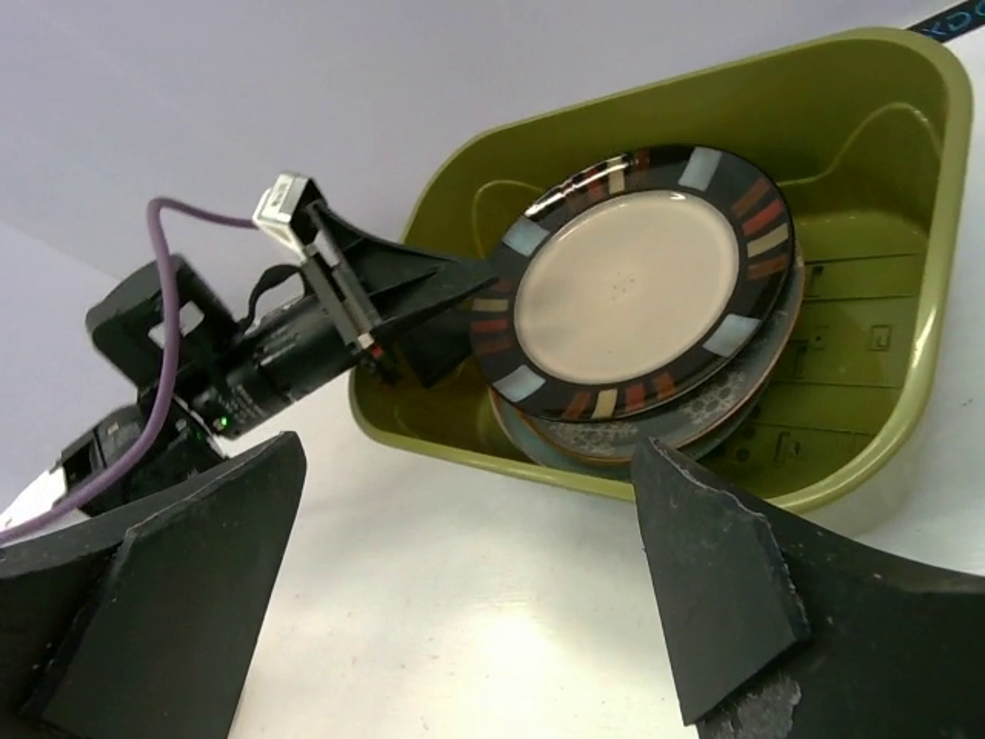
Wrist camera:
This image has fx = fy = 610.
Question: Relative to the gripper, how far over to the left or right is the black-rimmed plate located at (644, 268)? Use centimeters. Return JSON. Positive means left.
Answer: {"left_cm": -10.8}

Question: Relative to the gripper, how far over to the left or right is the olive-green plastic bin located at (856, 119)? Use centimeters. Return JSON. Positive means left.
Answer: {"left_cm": -22.4}

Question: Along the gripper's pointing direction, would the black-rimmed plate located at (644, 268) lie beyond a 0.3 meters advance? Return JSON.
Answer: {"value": false}

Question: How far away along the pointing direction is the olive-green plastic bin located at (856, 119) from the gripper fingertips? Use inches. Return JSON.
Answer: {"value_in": 10.6}

